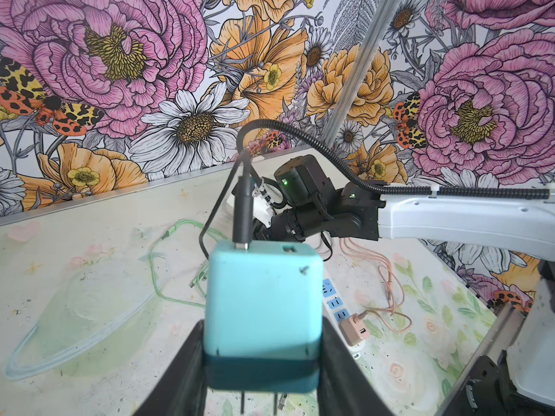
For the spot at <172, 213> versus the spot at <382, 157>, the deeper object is the spot at <382, 157>.
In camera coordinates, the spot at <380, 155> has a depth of 85 centimetres.
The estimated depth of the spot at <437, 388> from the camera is 50 centimetres.
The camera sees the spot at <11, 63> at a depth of 34 centimetres.
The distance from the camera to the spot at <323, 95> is 82 centimetres.
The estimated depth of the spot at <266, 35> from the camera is 56 centimetres.
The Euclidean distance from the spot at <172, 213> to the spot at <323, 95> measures 62 centimetres.
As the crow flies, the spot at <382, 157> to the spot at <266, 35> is 54 centimetres.
